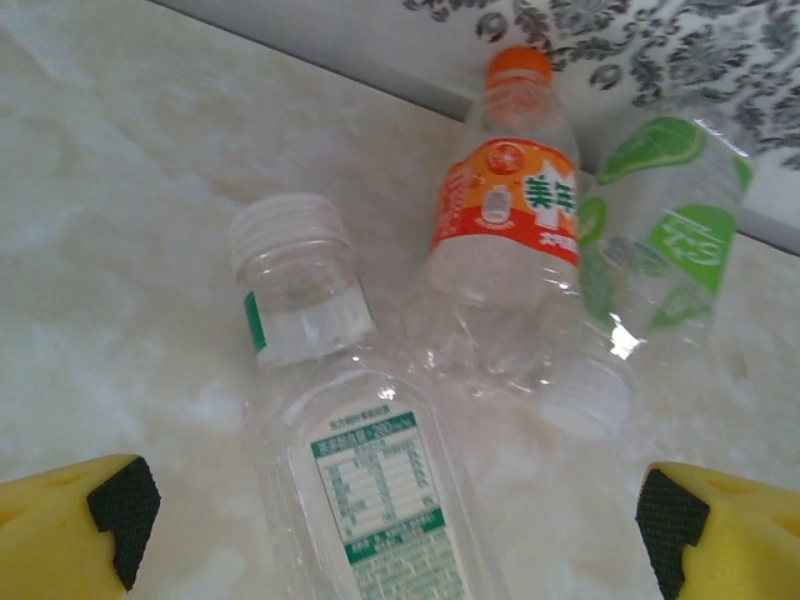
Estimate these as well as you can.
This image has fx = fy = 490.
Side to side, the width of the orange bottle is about 5 centimeters.
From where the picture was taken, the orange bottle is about 17 centimeters away.
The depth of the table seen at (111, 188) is 19 centimeters.
